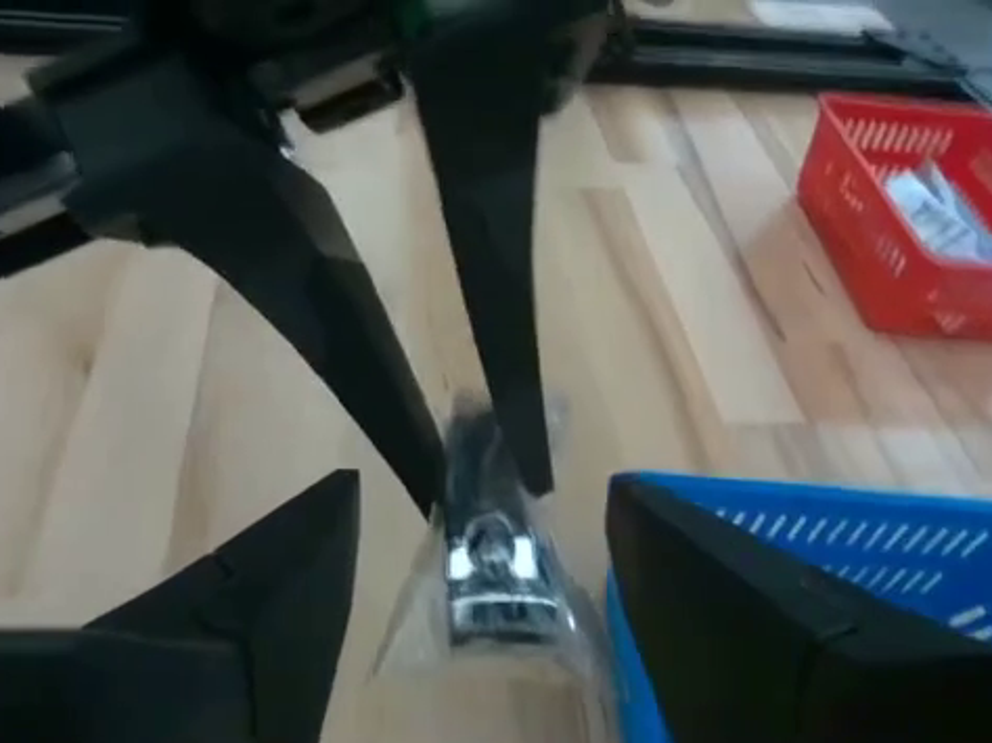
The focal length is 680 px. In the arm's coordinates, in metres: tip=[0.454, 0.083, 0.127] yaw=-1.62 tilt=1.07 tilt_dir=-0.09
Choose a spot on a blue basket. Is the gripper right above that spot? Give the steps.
Blue basket: pixel (986, 564)
Where the gripper would land: (436, 726)
Offset right in the image ~ 0.189 m
Offset up in the image ~ 0.047 m
Image right, in the arm's axes = (cos(yaw), sin(yaw)) = (cos(-1.62), sin(-1.62)) = (-0.049, -0.999)
Image up, in the arm's axes = (-sin(yaw), cos(yaw)) = (0.999, -0.049)
Move = offset right * image right + offset up * image up = 0.189 * (-0.049, -0.999) + 0.047 * (0.999, -0.049) = (0.038, -0.191) m
Target = tip + move = (0.454, 0.083) + (0.038, -0.191) = (0.492, -0.108) m
Length of the move = sqrt(0.038**2 + (-0.191)**2) = 0.195 m
Lined up (within 0.02 m)? 0.195 >= 0.02, so no
